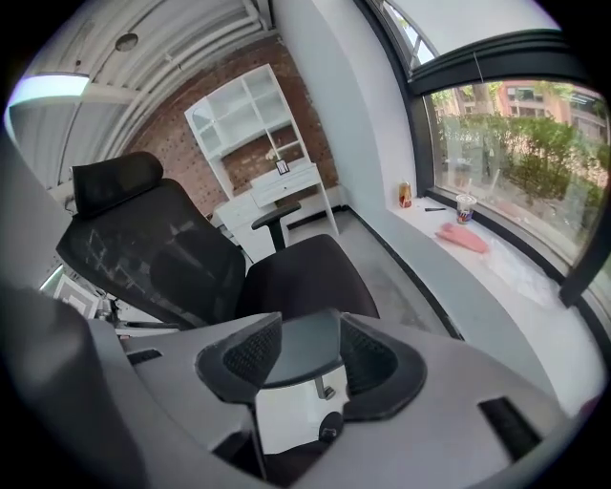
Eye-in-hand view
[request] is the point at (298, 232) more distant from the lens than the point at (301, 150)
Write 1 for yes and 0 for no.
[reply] 1
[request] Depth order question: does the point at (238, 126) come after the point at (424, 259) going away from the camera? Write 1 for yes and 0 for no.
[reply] 1
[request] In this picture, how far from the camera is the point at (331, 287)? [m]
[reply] 0.45 meters
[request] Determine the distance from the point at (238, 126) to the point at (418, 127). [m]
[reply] 1.66 meters
